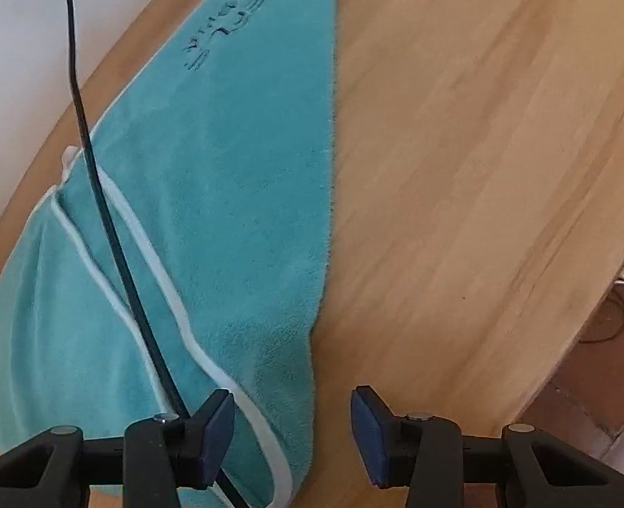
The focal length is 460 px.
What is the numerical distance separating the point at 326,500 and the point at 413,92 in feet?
0.565

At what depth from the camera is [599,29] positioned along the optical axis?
16.1 centimetres

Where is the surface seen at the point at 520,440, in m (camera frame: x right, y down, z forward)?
(0.043, 0.037, 0.082)

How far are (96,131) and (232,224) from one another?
195 millimetres

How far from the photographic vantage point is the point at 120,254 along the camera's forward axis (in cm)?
25.3

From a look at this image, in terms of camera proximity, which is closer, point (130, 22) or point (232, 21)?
point (232, 21)

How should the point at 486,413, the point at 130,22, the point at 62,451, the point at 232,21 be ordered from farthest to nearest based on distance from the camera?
the point at 130,22
the point at 232,21
the point at 486,413
the point at 62,451

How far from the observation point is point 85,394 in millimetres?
234

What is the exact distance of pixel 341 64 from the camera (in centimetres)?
22.8

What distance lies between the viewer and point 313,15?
251 mm

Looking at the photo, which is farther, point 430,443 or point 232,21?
point 232,21

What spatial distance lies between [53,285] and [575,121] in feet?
1.052

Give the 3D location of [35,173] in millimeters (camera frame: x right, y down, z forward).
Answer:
(-279, -87, 410)

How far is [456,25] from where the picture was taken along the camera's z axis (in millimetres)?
200

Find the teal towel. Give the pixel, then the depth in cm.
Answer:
[205,209], 23.1 cm

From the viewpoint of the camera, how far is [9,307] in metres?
0.328

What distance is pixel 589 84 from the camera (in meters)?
0.156

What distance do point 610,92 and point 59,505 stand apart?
21.1cm
